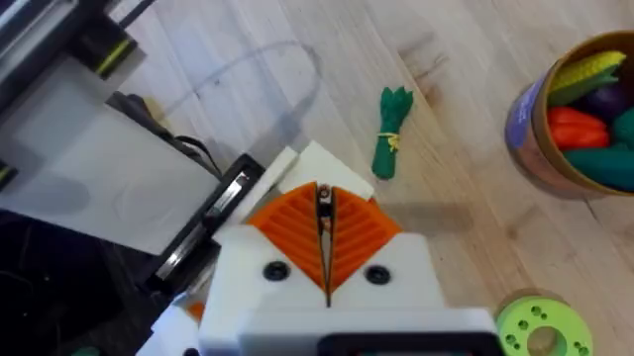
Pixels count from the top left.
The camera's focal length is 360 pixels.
Q1. Okay, how far behind the spot at (190,315) does the spot at (544,94) sit?
A) 16.8 centimeters
B) 8.1 centimeters
A1. B

Q2. Depth reading at the spot at (190,201)?
A) 10.4 centimeters
B) 84.6 centimeters
C) 42.1 centimeters
D) 20.9 centimeters
A2. D

Q3. How much depth separates the spot at (599,154) from the spot at (398,207)?
A) 9.9 centimeters
B) 5.7 centimeters
A3. A

